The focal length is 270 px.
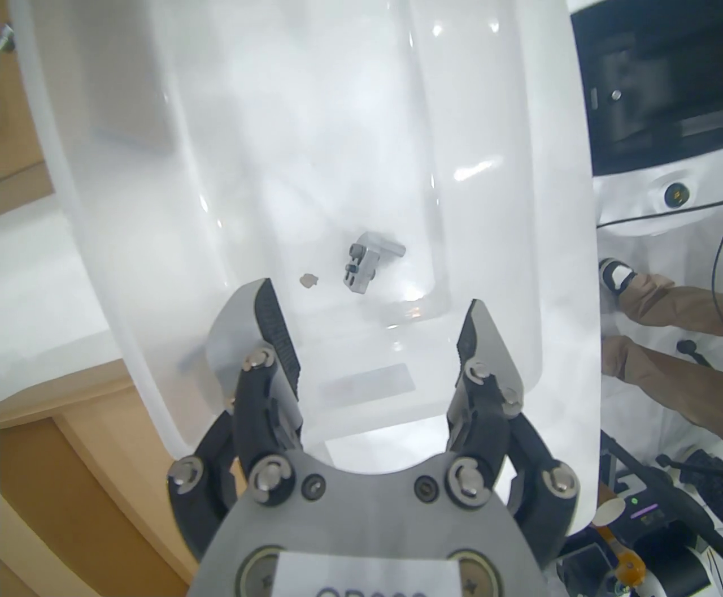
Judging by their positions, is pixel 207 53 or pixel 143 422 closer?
pixel 207 53

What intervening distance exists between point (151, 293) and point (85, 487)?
0.879 ft

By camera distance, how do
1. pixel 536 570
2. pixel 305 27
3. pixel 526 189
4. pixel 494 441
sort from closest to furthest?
pixel 536 570, pixel 494 441, pixel 305 27, pixel 526 189

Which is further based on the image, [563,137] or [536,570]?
[563,137]

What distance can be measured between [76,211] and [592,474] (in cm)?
49.2

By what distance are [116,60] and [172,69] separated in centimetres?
3.9

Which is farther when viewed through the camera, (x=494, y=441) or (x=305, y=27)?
(x=305, y=27)

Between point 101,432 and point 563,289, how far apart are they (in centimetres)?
44.0

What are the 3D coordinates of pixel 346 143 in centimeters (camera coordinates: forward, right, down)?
(19.3, -0.9, -11.4)

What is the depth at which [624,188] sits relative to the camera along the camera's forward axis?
1.745 feet

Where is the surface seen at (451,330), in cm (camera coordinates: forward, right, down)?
(23.2, 7.9, 2.5)

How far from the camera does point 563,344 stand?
24.6 cm

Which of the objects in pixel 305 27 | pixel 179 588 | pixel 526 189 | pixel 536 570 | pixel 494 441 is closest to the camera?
pixel 536 570

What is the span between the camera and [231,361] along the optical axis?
97 mm

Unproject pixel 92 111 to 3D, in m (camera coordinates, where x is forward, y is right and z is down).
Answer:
(0.123, -0.134, -0.096)

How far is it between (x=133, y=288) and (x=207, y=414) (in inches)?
3.12

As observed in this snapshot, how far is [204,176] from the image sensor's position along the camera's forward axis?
191 mm

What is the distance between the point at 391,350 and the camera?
0.760 ft

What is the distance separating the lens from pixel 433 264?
0.219 meters

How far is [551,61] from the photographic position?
181 millimetres

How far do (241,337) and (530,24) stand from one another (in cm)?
27.9

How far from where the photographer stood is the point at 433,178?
20.1 cm

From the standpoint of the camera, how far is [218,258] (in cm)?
20.2
